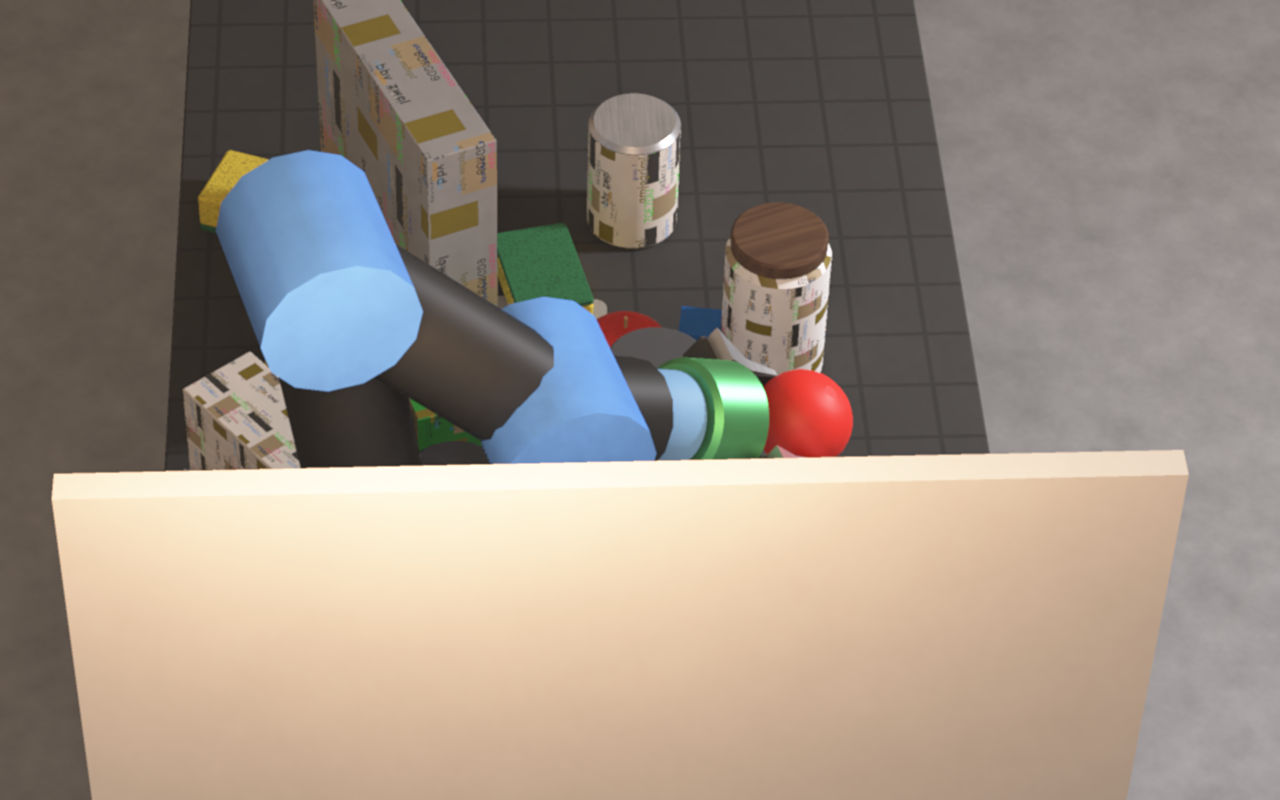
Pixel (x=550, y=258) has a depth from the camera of 2.89 m.
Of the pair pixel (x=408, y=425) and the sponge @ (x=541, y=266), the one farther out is the sponge @ (x=541, y=266).
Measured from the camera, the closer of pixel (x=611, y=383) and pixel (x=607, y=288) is pixel (x=611, y=383).
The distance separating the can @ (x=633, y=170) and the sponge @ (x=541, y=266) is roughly 0.11 m.
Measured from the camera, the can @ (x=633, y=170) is 2.88 m away.
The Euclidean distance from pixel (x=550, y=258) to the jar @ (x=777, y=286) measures 0.24 m.
